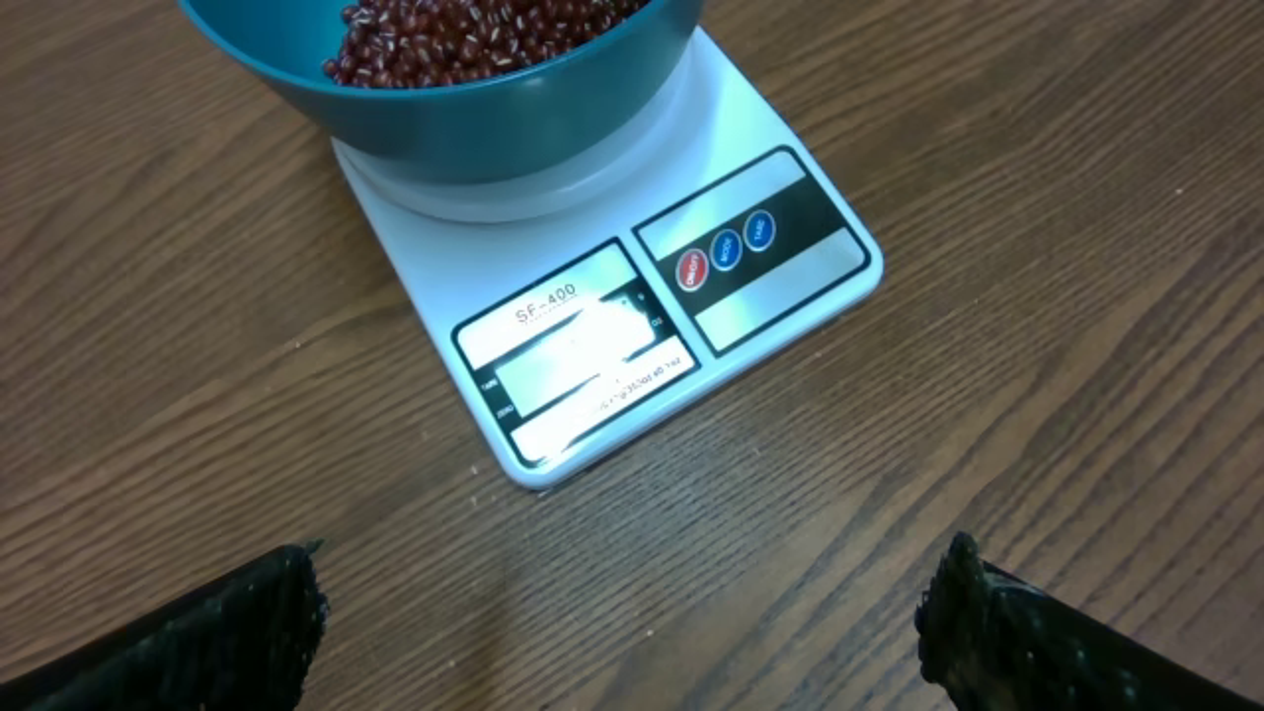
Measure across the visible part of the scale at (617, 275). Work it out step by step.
Physical size ≈ 15.1 cm
Opposite edges: (426, 324), (783, 121)
Apparent size = √((783 - 426)² + (324 - 121)²) = 411 px
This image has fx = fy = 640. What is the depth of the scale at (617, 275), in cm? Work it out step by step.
Distance from the camera = focal length · physical size / apparent size = 640 · 15.1 / 411 = 23.5 cm
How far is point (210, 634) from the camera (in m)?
0.072
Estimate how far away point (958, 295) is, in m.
0.236
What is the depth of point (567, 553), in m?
0.213
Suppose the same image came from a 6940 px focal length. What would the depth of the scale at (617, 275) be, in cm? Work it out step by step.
Distance from the camera = focal length · physical size / apparent size = 6940 · 15.1 / 411 = 255.0 cm
